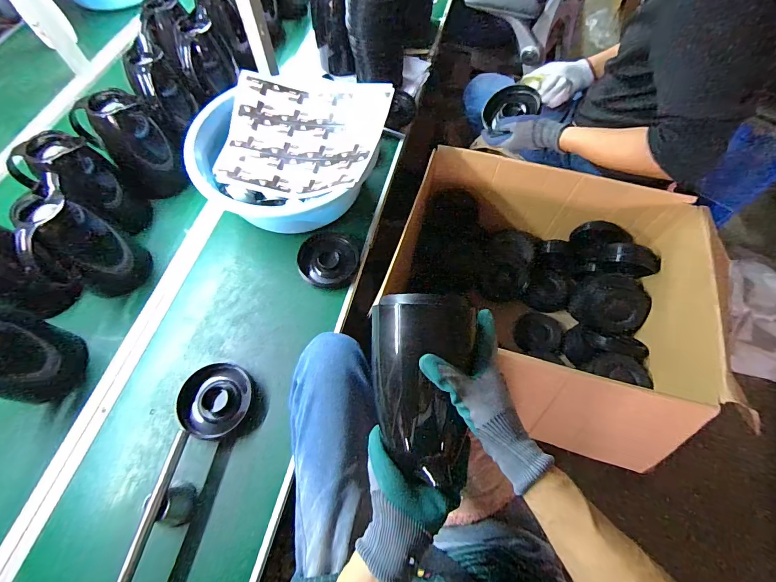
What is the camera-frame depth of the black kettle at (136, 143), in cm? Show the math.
Opposite edges: (85, 96), (186, 188)
Actual size parallel to the image plane ≈ 27.9 cm
Size in the image = √((186 − 85)² + (188 − 96)²) = 137 px
Focal length ≈ 370 px
Depth = focal length × actual size ÷ size in the image = 370 × 27.9 ÷ 137 = 75.4 cm
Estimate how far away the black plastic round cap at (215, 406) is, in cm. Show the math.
Opposite edges: (176, 401), (252, 401)
Actual size parallel to the image plane ≈ 12.7 cm
Size in the image = 252 − 176 = 76 px
Depth = focal length × actual size ÷ size in the image = 370 × 12.7 ÷ 76 = 61.8 cm
